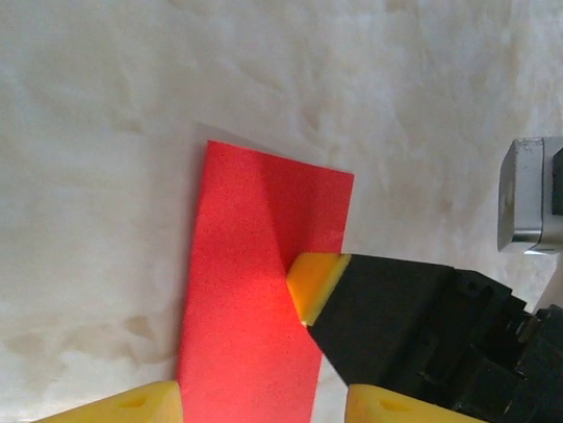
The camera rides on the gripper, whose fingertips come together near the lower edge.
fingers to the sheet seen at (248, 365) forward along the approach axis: 7.7 centimetres
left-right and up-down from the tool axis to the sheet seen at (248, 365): 0.7 centimetres left, 5.6 centimetres down
